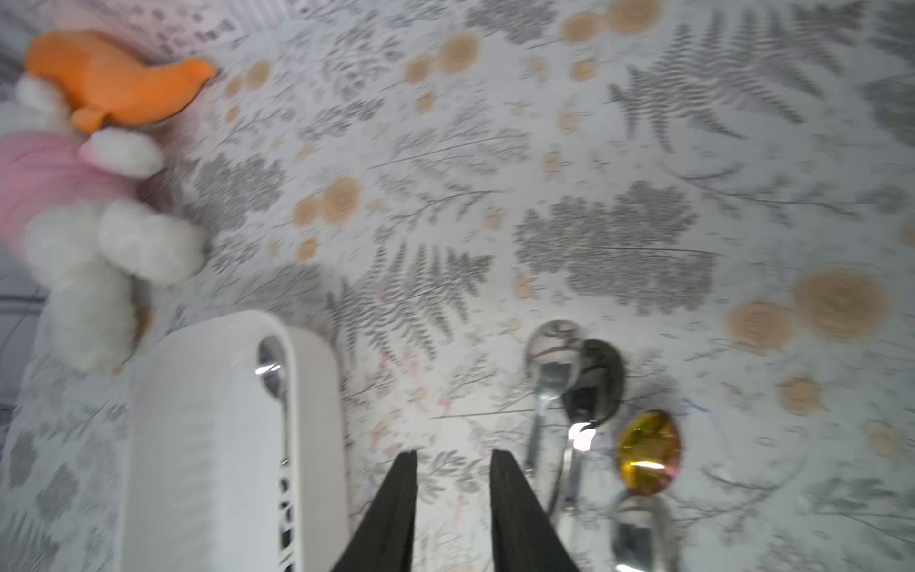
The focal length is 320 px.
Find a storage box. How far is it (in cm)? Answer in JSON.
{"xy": [208, 446], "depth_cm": 29.1}
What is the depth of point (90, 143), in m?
0.344
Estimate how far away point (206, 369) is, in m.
0.293
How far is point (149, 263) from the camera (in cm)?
31.7
